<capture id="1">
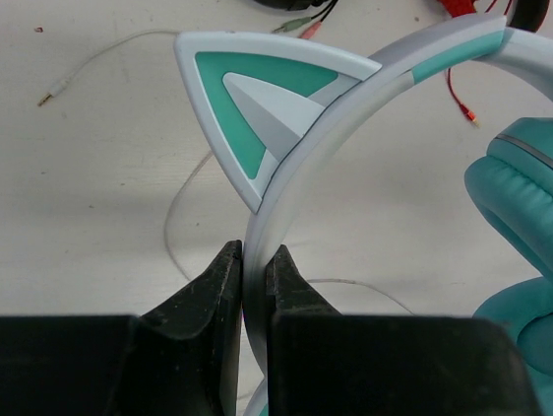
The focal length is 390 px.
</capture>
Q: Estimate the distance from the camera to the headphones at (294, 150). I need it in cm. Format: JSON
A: {"estimate_cm": 10.9}
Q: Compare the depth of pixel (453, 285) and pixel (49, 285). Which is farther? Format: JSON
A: {"estimate": "pixel (453, 285)"}
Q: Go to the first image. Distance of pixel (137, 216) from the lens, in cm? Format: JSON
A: {"estimate_cm": 35.1}
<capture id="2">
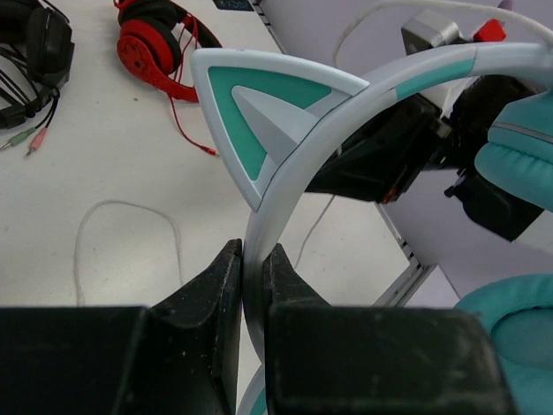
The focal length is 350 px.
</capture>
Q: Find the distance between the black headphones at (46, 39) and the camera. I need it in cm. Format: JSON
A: {"estimate_cm": 39.4}
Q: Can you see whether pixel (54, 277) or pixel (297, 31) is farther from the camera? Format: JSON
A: {"estimate": "pixel (297, 31)"}
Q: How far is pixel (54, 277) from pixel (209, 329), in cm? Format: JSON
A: {"estimate_cm": 39.3}
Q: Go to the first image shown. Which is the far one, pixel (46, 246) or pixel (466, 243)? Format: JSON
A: {"estimate": "pixel (466, 243)"}
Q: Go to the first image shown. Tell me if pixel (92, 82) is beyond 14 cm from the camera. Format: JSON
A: {"estimate": true}
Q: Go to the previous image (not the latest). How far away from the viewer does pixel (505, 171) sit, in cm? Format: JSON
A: {"estimate_cm": 11.9}
